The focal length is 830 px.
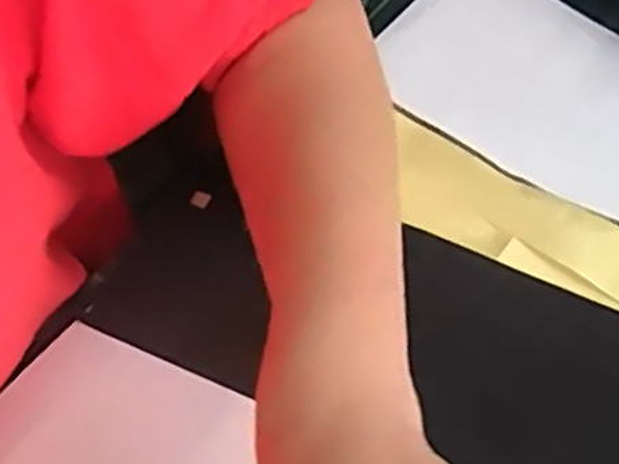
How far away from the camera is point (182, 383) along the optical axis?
35.0cm

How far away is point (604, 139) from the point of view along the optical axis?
0.469m

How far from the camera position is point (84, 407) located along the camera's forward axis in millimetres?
343

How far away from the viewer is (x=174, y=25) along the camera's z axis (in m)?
0.305

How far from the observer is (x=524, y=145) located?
48.6cm

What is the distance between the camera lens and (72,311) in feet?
1.205

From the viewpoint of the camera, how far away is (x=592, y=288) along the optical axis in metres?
0.376

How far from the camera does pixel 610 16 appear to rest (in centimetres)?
47.0

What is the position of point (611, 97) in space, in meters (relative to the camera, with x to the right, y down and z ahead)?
(0.169, -0.073, 0.469)

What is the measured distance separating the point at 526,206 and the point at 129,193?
0.626 feet

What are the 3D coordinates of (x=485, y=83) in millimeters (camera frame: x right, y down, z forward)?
(103, -84, 491)

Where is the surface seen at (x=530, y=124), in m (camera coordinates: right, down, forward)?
(0.128, -0.060, 0.483)

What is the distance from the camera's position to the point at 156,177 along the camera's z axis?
1.333ft
